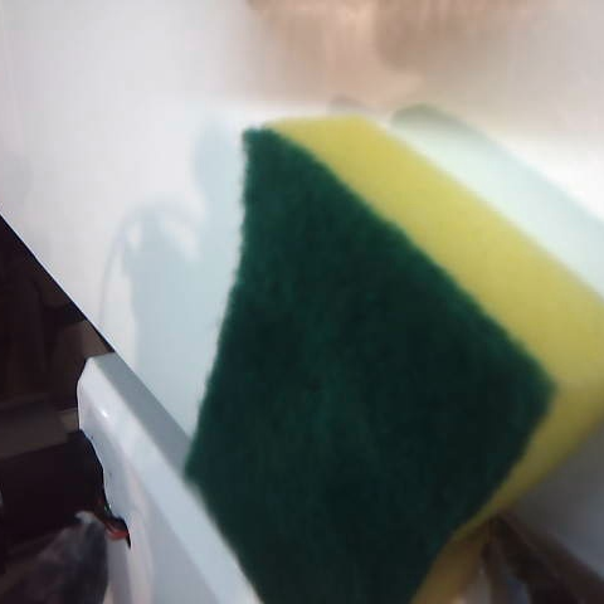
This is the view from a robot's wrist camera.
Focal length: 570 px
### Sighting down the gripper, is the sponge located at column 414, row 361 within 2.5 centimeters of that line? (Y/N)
N

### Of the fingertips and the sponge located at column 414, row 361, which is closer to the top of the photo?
the sponge located at column 414, row 361

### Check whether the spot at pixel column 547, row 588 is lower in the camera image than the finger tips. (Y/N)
Y

